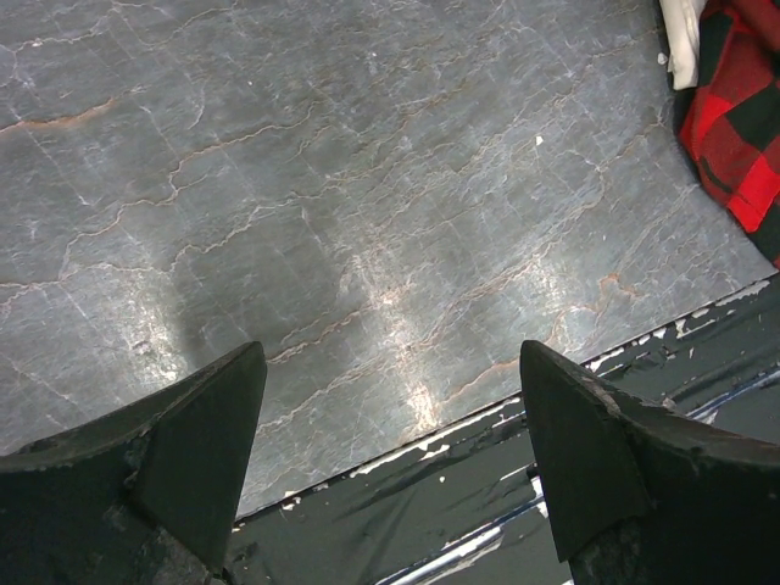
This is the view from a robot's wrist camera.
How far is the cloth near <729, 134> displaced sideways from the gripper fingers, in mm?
205 millimetres right

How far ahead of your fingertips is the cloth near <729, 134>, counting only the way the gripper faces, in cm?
17.3 centimetres

